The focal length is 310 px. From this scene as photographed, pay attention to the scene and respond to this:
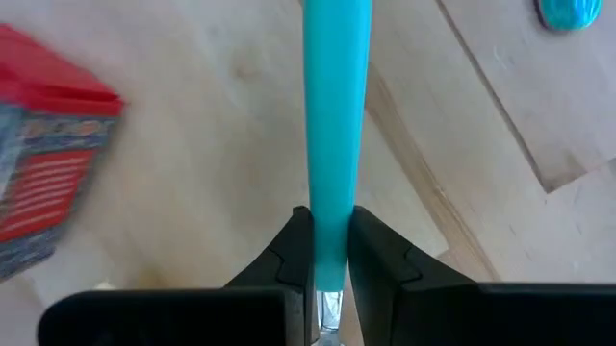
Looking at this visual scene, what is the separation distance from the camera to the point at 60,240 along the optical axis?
14.7 centimetres

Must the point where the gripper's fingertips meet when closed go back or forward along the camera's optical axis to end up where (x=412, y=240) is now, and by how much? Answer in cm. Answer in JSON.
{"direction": "forward", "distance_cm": 2.4}

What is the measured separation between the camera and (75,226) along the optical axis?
145 mm

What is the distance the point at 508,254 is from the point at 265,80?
0.124m

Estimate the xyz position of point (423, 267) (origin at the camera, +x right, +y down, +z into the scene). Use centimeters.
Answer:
(2.5, 2.1, 6.7)

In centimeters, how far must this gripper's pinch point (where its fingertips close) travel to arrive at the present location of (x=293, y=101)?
5.3

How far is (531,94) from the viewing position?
0.395ft

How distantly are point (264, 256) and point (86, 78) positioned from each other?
0.357 feet

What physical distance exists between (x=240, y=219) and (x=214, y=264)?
25 mm

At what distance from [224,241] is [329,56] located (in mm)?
100

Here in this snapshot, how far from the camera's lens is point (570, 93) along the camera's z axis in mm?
119

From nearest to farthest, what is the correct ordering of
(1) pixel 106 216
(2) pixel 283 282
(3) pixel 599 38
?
(2) pixel 283 282 → (3) pixel 599 38 → (1) pixel 106 216

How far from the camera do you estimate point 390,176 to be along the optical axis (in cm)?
13.0

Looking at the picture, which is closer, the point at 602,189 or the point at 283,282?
the point at 283,282

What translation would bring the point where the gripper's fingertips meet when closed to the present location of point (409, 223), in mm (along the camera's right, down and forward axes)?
(33, 4, 23)

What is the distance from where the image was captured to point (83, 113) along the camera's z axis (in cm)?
11.0

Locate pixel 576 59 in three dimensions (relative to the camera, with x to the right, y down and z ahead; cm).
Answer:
(10.2, -4.2, 11.7)

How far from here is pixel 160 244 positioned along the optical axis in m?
0.142

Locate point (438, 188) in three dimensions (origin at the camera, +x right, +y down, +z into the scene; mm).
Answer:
(54, 8, 129)

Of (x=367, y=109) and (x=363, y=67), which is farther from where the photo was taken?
(x=367, y=109)

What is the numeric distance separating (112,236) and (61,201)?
0.028 meters

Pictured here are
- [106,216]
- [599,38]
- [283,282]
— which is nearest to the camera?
[283,282]

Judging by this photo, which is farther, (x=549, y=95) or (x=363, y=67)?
(x=549, y=95)

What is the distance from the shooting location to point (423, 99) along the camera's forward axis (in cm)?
12.4

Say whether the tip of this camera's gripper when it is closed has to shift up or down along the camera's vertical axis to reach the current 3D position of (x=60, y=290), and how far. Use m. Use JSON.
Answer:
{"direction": "down", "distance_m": 0.040}

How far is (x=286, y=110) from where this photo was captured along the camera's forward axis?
0.424 feet

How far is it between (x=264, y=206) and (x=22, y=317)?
0.446ft
